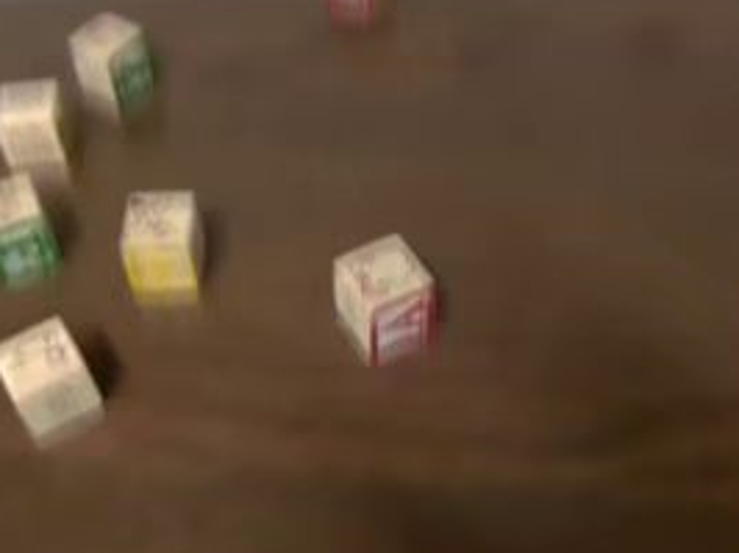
Does the whitish block at pixel <37, 359> fit in 0.58 inches of space side to side? True or false?
false
How far into the scene is the whitish block at pixel <37, 359>, counting from the camera (inches)? Round it. Leave out the unit.
14
